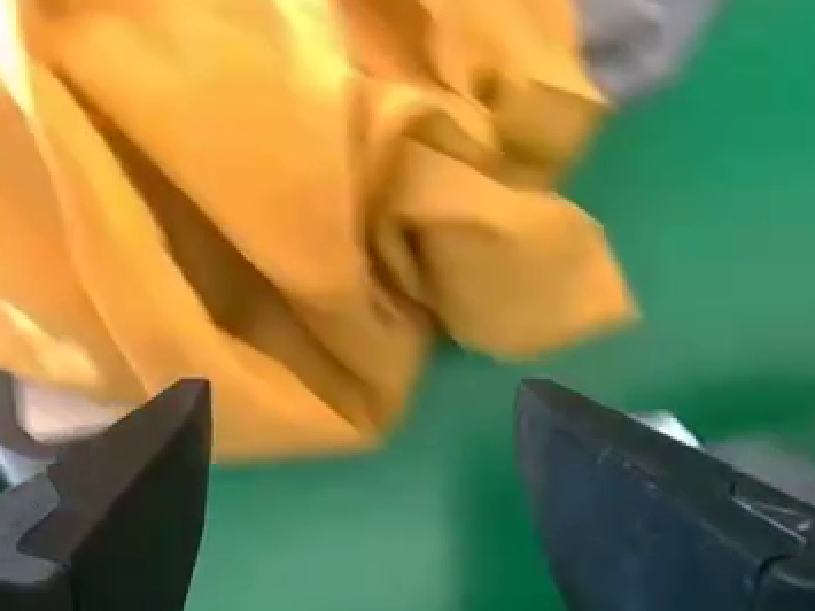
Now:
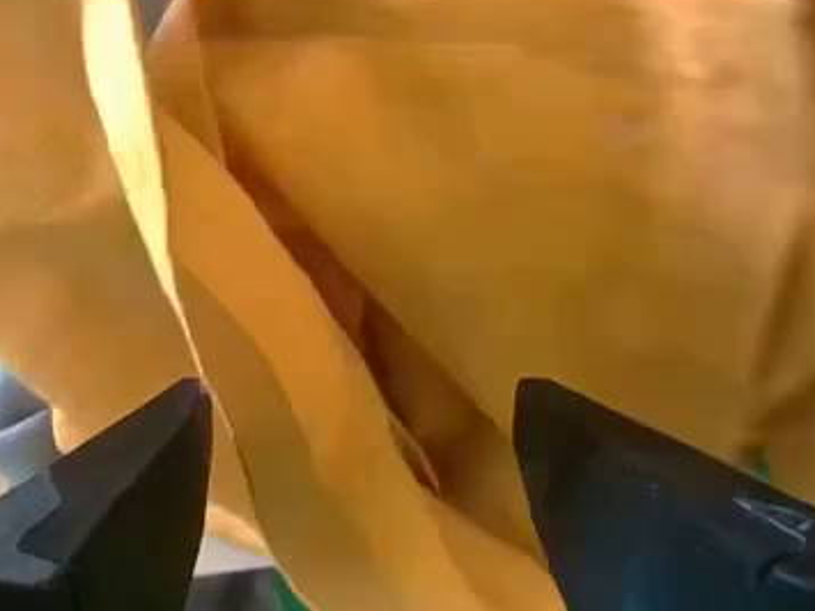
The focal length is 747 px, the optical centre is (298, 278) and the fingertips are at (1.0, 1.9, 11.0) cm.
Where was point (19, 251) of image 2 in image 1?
out of view
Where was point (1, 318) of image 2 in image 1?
out of view
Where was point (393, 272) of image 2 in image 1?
[160, 142]
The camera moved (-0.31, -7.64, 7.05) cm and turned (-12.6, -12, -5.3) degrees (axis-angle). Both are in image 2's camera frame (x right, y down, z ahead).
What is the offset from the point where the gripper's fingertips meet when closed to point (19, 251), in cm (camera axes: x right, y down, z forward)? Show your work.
Match in image 1: out of view, so can't triangulate
Estimated depth ≈ 12.2 cm
Right of the camera = (x − centre x) × depth / focal length = (19 − 298) × 12.2 / 747 = -4.6 cm
Down from the camera = (y − centre y) × depth / focal length = (251 − 278) × 12.2 / 747 = -0.4 cm
From the fingertips = (right, down, depth) − fingertips = (-4.6, -0.4, 12.2) − (1.0, 1.9, 11.0) = (-5.6, -2.3, 1.2) cm
If I closed now, would that point be between the fingertips? no
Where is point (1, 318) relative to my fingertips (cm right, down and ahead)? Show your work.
Match in image 1: out of view, so can't triangulate
Estimated depth ≈ 12.5 cm
Right of the camera = (x − centre x) × depth / focal length = (1 − 298) × 12.5 / 747 = -5.0 cm
Down from the camera = (y − centre y) × depth / focal length = (318 − 278) × 12.5 / 747 = 0.7 cm
From the fingertips = (right, down, depth) − fingertips = (-5.0, 0.7, 12.5) − (1.0, 1.9, 11.0) = (-6.0, -1.2, 1.5) cm
If I closed now, would that point be between the fingertips? no
